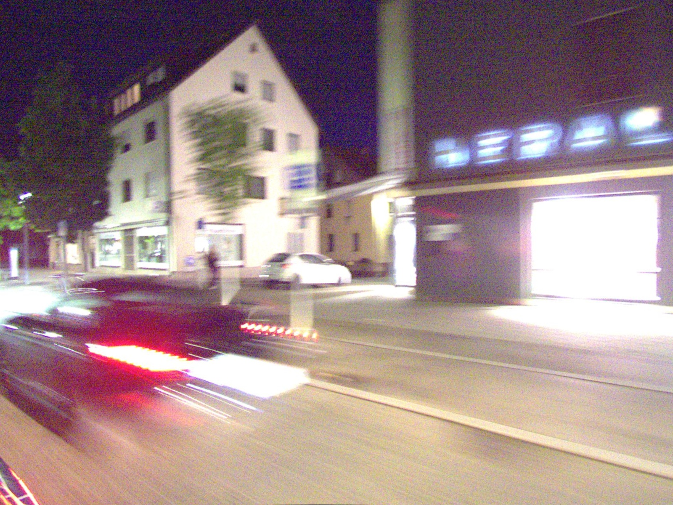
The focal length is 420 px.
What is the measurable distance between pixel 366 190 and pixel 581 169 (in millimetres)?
5758

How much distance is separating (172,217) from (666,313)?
19529mm

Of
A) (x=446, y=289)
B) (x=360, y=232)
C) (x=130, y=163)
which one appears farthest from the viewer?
(x=360, y=232)

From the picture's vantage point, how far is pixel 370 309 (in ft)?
33.8

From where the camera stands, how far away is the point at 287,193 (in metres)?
6.88

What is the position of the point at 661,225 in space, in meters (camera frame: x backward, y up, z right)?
(-8.73, 0.54, 6.57)

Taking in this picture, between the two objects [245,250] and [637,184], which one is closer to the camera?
[637,184]

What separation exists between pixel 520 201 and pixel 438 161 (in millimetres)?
2265

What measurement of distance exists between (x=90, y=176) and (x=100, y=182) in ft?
1.75

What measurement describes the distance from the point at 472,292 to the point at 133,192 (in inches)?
820

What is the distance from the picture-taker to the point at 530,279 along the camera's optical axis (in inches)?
401

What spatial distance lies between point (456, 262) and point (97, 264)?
26581 mm

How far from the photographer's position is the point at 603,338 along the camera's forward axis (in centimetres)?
660

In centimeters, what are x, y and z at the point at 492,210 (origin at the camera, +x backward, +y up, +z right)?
(-1056, 102, 387)

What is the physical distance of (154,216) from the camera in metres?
22.3

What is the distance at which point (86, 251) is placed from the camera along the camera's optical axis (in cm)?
3168

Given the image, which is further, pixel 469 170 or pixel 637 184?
pixel 469 170

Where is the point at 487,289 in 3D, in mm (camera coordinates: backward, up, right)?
(-10672, -897, 3786)

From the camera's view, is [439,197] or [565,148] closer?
[565,148]

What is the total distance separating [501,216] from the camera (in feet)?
34.4

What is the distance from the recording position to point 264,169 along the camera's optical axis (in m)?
7.28

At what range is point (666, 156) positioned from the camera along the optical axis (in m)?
8.20

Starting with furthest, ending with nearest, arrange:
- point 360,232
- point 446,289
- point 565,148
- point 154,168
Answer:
point 360,232
point 154,168
point 446,289
point 565,148
